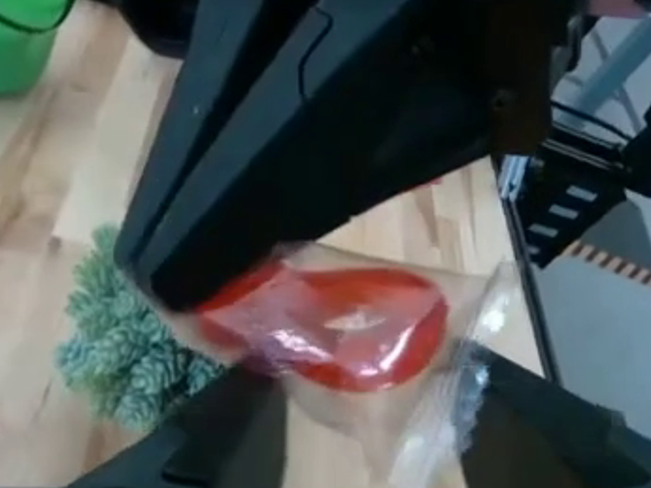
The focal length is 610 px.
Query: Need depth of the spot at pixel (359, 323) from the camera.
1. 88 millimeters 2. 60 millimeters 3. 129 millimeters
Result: 1
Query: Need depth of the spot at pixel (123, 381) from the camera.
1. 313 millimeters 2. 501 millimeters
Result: 1
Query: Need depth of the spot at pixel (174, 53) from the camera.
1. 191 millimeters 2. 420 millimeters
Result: 1
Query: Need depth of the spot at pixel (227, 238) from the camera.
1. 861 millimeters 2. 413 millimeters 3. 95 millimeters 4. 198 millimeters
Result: 3
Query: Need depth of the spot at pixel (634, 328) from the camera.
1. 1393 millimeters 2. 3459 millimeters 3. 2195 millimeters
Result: 3
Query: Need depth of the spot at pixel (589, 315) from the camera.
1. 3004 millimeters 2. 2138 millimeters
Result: 2
